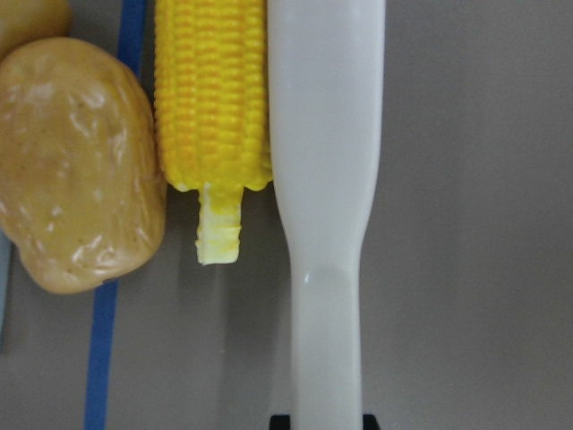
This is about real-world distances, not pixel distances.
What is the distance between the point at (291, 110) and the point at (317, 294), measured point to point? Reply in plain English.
A string stretched from the point at (291, 110) to the point at (317, 294) would measure 0.058 metres.
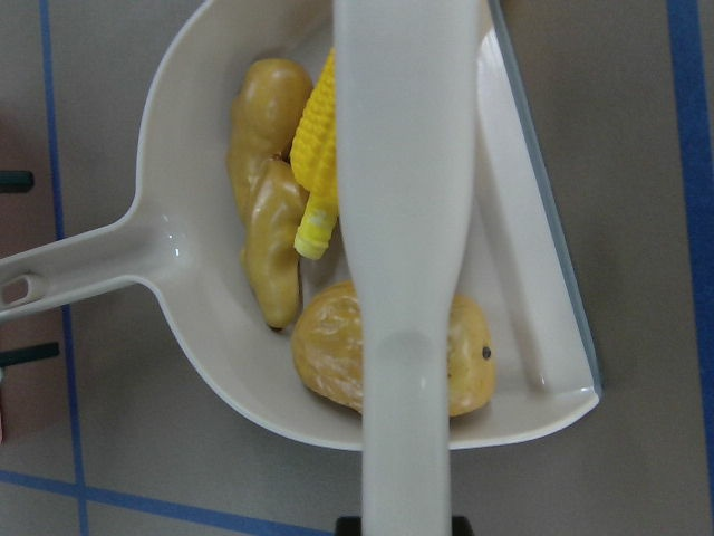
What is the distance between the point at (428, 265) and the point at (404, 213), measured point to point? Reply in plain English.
A string stretched from the point at (428, 265) to the point at (404, 213) would measure 0.012 metres.
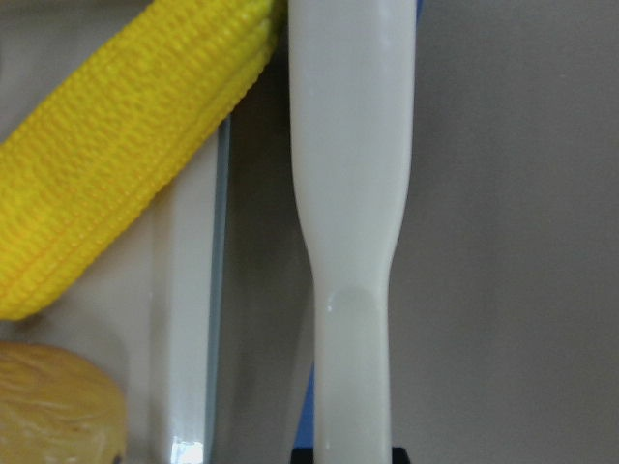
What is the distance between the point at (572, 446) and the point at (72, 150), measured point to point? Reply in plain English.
A string stretched from the point at (572, 446) to the point at (72, 150) would measure 0.253 metres.
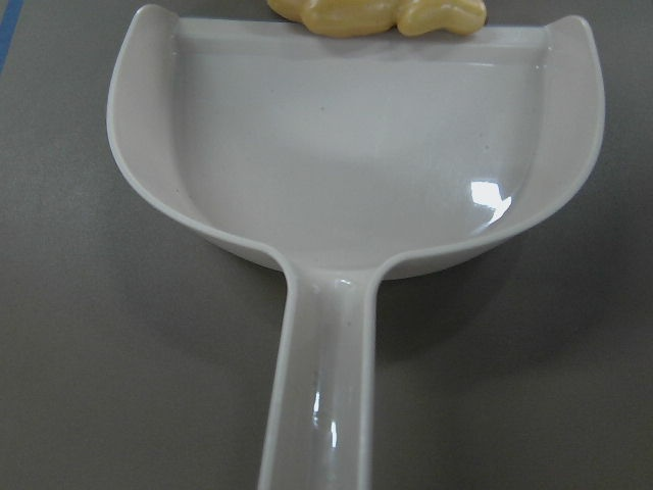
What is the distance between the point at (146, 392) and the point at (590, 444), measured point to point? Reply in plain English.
A string stretched from the point at (146, 392) to the point at (590, 444) would measure 0.198 metres.
